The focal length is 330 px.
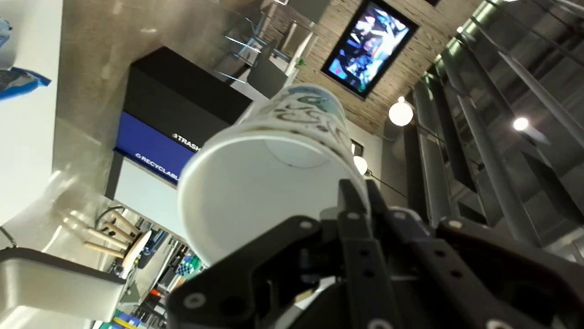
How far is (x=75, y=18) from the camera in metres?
1.425

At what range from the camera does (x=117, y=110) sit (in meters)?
2.183

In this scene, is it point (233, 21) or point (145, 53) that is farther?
point (233, 21)

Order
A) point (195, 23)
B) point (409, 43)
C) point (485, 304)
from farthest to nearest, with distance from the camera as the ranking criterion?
point (409, 43) > point (195, 23) > point (485, 304)

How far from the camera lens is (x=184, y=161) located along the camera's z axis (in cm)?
231.6

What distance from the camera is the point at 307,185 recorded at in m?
0.229

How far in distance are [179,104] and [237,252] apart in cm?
208.1

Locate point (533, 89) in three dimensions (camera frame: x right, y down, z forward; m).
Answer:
(1.622, -0.520, 2.271)

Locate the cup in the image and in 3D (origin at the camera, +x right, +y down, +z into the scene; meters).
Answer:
(259, 187), at (-0.022, 0.014, 0.216)

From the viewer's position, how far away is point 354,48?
3.869 m

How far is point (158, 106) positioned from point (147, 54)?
349mm

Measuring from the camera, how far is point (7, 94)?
1.041 feet

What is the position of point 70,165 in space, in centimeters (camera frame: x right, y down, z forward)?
(-138.4, -0.5, 206.9)

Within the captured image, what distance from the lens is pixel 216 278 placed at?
0.092 m

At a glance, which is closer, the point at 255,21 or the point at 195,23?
the point at 195,23

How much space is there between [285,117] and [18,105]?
407 millimetres

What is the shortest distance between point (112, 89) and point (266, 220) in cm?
212.5

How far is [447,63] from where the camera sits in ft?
12.011
